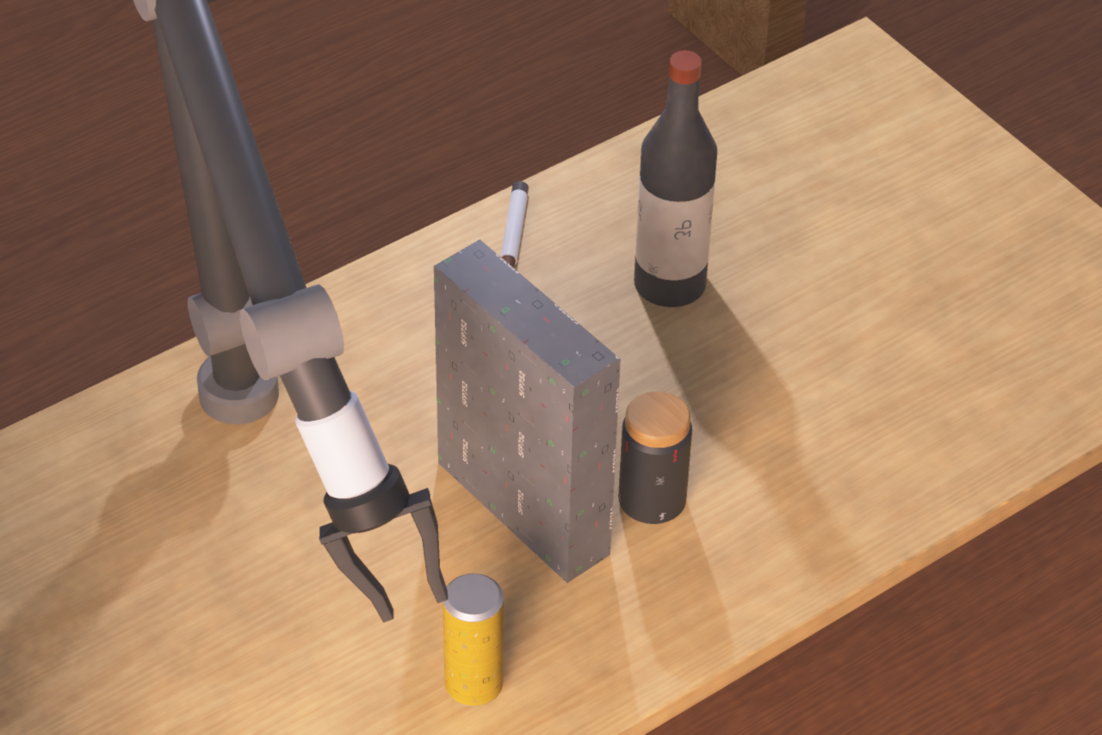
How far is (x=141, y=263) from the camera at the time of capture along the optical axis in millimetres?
3615

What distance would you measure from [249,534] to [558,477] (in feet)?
1.071

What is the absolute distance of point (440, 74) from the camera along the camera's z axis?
12.784 feet

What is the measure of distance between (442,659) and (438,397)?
25.5 cm

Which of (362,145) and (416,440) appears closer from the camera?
(416,440)

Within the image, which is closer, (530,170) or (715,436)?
(715,436)

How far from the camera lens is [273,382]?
2.579 m

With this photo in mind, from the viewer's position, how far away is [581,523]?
2405mm

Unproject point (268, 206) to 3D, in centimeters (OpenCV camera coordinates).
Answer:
(-23.2, -13.2, 214.3)

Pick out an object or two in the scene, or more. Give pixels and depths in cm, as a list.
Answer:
- box [525,409]: 234.7 cm
- marker [514,222]: 276.1 cm

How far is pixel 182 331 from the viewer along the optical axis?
11.574 ft

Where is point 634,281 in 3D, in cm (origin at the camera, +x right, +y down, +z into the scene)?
(8.7, -9.0, 272.0)

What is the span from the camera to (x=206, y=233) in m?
2.438

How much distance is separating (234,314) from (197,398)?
0.148m

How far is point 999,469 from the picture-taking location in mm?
2561

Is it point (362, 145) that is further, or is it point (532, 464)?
point (362, 145)

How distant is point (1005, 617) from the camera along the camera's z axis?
3.220m

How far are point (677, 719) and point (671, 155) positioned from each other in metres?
0.833
